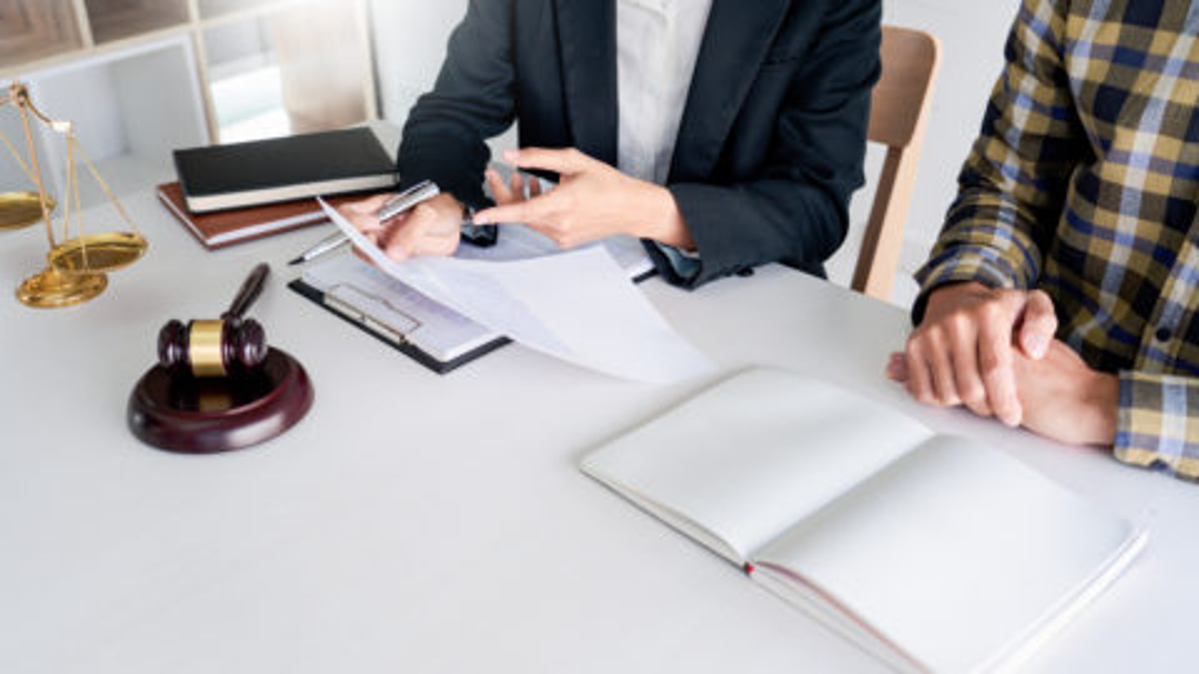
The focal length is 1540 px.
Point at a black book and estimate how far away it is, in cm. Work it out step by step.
Pixel: (283, 168)
Edges: (181, 180), (390, 158)
Size in pixels = √((390 − 181)² + (180 − 158)²) = 210 px
Physical size ≈ 18.0 cm
Depth = focal length × physical size / size in pixels = 1540 × 18.0 / 210 = 132.0 cm
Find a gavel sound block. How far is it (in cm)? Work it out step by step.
Pixel: (218, 383)
Edges: (131, 428), (286, 353)
Size in pixels = √((286 − 131)² + (428 − 353)²) = 172 px
Physical size ≈ 11.3 cm
Depth = focal length × physical size / size in pixels = 1540 × 11.3 / 172 = 101.2 cm
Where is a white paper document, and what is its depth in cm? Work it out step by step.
Pixel: (550, 308)
Edges: (320, 203), (710, 363)
Size in pixels = √((710 − 320)² + (363 − 203)²) = 422 px
Physical size ≈ 30.7 cm
Depth = focal length × physical size / size in pixels = 1540 × 30.7 / 422 = 112.0 cm
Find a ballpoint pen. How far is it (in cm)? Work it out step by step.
Pixel: (383, 215)
Edges: (288, 263), (435, 185)
Size in pixels = √((435 − 288)² + (263 − 185)²) = 166 px
Physical size ≈ 12.9 cm
Depth = focal length × physical size / size in pixels = 1540 × 12.9 / 166 = 119.7 cm
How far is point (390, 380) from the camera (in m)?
1.073
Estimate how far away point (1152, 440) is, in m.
1.009
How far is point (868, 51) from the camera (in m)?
1.292
